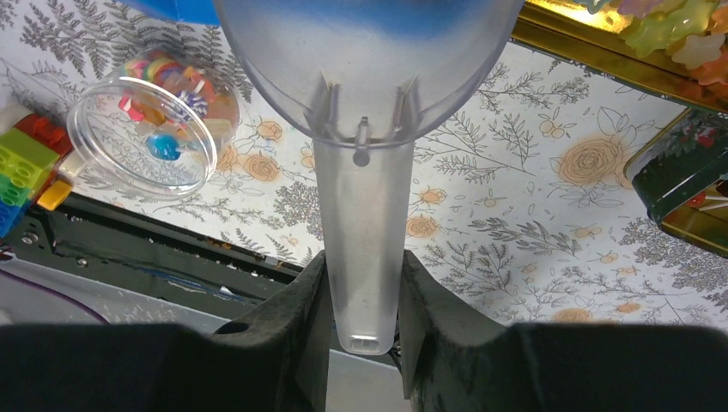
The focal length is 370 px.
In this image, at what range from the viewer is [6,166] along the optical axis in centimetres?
27.0

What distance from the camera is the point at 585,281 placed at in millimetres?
366

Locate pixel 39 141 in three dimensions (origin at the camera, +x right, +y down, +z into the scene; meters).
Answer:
(-0.245, -0.052, 0.275)

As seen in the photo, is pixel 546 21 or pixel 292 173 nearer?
pixel 546 21

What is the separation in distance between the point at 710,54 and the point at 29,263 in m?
0.660

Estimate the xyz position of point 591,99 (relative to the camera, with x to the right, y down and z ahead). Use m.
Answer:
(0.145, -0.072, 0.238)

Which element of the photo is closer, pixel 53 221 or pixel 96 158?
pixel 96 158

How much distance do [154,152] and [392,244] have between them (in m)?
0.239

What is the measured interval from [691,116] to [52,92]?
0.445 meters

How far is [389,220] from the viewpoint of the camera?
99 mm

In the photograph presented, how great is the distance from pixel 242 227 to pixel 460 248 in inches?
8.35

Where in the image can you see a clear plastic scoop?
(361, 215)

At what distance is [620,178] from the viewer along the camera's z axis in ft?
0.912

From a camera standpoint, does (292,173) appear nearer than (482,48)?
No

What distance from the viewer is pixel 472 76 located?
0.243ft

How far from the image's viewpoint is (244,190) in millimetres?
328

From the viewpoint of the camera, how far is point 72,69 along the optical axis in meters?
0.262

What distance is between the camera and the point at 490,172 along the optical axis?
0.942ft
